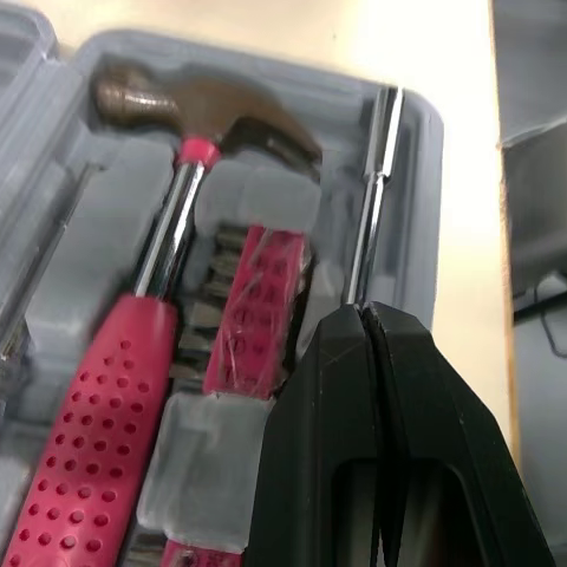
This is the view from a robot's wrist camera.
If the robot picked up the chrome bar, would it need to carry it left or right to reach the pink bit rack seen at (x=255, y=307)?
left
From the chrome bar, which vertical direction in the image leads to the pink bit rack seen at (x=255, y=307)? Say up or down.
down
